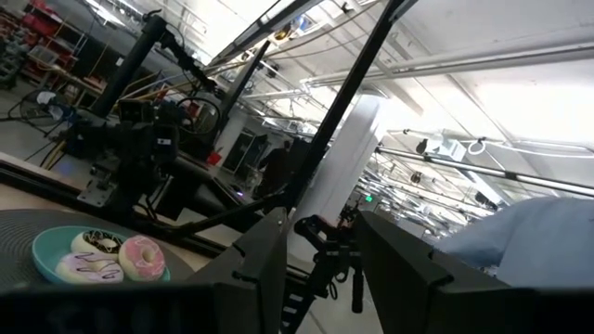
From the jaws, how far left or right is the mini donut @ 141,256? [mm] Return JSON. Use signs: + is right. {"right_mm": -247}
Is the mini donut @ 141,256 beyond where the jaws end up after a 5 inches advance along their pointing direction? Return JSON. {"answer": true}
